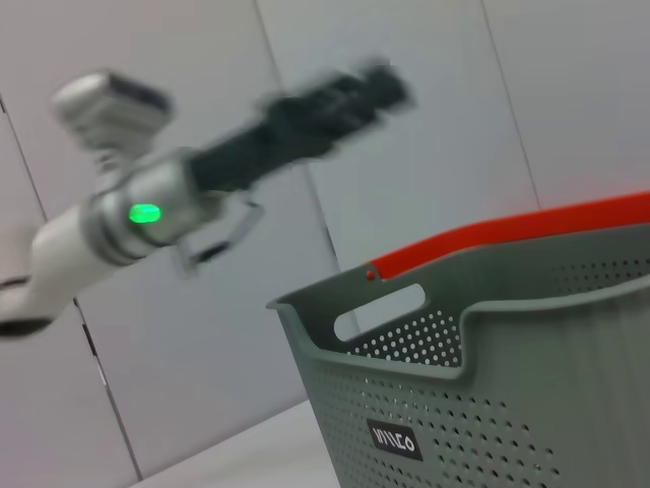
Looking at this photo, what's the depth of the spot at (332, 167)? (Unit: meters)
Estimated at 0.889 meters.
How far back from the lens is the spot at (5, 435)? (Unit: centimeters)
Estimated at 75.8 centimeters.
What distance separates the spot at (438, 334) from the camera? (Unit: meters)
I'd say 0.636 meters.
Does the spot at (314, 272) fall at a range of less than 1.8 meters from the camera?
yes
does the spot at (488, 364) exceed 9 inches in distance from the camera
yes
